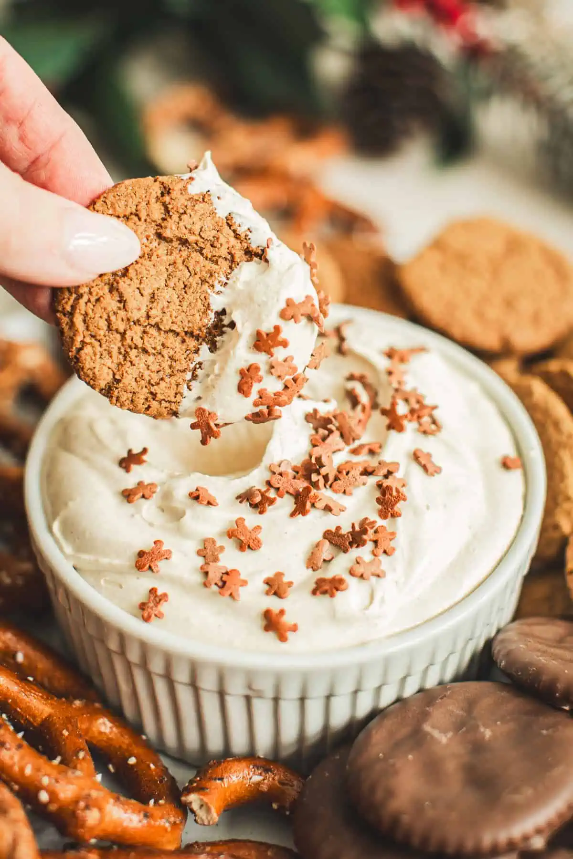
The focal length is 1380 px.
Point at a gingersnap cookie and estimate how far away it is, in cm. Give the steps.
Position in the image: (192, 303)
Endpoints: (138, 412), (241, 197)
Apparent size = sqrt((241 - 138)^2 + (412 - 197)^2) = 238 px
True size ≈ 4.8 cm
Depth = focal length * true size / apparent size = 1380 * 4.8 / 238 = 27.8 cm
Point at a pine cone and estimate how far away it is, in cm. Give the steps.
Position in the image: (393, 96)
Endpoints: (355, 145), (427, 52)
Apparent size = sqrt((427 - 355)^2 + (145 - 52)^2) = 118 px
True size ≈ 3.9 cm
Depth = focal length * true size / apparent size = 1380 * 3.9 / 118 = 45.6 cm
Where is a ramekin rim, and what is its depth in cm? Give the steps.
Position in the image: (320, 657)
Endpoints: (67, 584), (544, 485)
Apparent size = sqrt((544 - 67)^2 + (584 - 485)^2) = 487 px
True size ≈ 9.9 cm
Depth = focal length * true size / apparent size = 1380 * 9.9 / 487 = 28.1 cm
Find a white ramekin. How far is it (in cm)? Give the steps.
Position in the image: (288, 685)
Endpoints: (94, 680), (528, 564)
Apparent size = sqrt((528 - 94)^2 + (680 - 564)^2) = 449 px
True size ≈ 9.1 cm
Depth = focal length * true size / apparent size = 1380 * 9.1 / 449 = 28.0 cm
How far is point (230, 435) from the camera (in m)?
0.30
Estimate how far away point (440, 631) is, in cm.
27.2
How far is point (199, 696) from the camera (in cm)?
27.8
